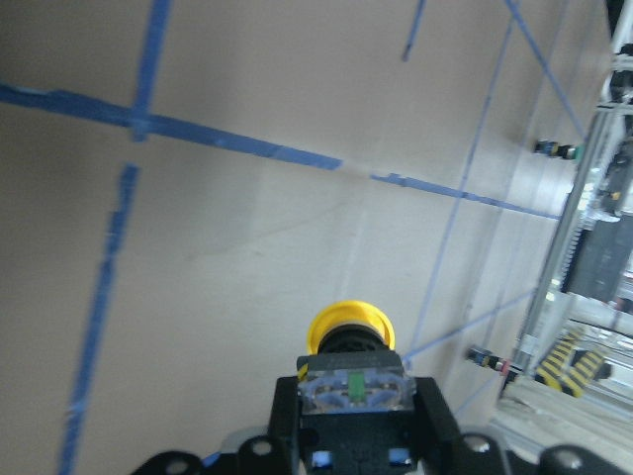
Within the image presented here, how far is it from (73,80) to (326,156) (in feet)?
0.654

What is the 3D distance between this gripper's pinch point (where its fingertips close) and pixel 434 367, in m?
0.674

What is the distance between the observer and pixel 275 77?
295mm

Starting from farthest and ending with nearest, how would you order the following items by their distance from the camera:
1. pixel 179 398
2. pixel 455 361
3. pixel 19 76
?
pixel 455 361 > pixel 179 398 > pixel 19 76

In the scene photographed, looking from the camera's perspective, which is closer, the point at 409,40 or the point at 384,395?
the point at 384,395

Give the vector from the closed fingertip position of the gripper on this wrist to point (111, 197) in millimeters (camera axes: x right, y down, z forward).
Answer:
(-116, -78, 69)

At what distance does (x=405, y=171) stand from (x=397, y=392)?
0.370m

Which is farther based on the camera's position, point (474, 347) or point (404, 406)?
point (474, 347)

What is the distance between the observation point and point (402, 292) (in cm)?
57.4

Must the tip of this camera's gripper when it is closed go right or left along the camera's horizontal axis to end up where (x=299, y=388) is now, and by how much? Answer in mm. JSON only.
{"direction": "left", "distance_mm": 19}

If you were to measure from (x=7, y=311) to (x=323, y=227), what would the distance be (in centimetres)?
23.9

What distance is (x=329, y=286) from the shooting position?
428 millimetres

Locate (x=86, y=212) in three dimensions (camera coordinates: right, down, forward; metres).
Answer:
(-0.113, -0.013, 0.222)

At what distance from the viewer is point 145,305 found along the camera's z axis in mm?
266

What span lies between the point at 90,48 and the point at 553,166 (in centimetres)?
113.7

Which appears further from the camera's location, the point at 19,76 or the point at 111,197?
the point at 111,197

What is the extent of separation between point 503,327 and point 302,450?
1.178 metres

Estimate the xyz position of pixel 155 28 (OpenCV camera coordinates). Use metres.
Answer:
(-0.079, -0.102, 0.222)

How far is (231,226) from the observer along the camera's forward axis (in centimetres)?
30.3

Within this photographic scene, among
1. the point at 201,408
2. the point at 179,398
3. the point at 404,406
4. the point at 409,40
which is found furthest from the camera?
the point at 409,40

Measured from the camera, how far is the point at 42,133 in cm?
19.6

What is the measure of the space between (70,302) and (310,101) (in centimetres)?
20.2

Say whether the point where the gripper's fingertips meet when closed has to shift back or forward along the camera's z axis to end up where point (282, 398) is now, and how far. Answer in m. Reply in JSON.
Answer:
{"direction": "back", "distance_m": 0.020}

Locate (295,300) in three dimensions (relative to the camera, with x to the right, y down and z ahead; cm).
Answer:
(-2.0, 5.2, 38.9)

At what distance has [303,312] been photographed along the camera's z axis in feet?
1.322

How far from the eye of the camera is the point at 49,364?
22.9cm

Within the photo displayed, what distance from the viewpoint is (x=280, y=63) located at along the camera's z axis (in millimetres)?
295
